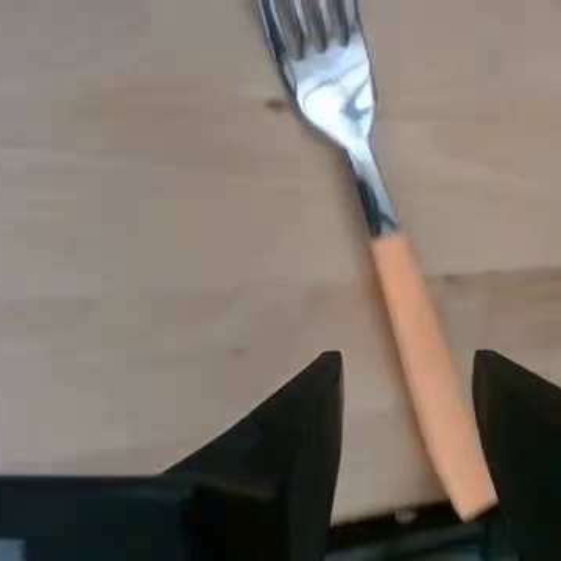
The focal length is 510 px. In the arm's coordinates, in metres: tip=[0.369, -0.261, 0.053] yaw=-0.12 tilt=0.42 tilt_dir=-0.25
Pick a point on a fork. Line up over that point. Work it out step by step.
Fork: pixel (317, 47)
Going straight down, the gripper lands at: (316, 284)
Error right in the picture ≈ 0.003 m
Error up in the picture ≈ 0.066 m
Picture right, in the arm's axes = (cos(yaw), sin(yaw)) = (cos(-0.12), sin(-0.12)) = (0.993, -0.120)
Picture up, in the arm's axes = (-sin(yaw), cos(yaw)) = (0.120, 0.993)
Move = error right × picture right + error up × picture up = 0.003 × (0.993, -0.120) + 0.066 × (0.120, 0.993) = (0.011, 0.065) m
Goal = tip + move = (0.369, -0.261) + (0.011, 0.065) = (0.380, -0.196) m
Length of the move = √(0.011² + 0.065²) = 0.066 m
Already lined up (within 0.02 m)? 0.066 ≥ 0.02, so no
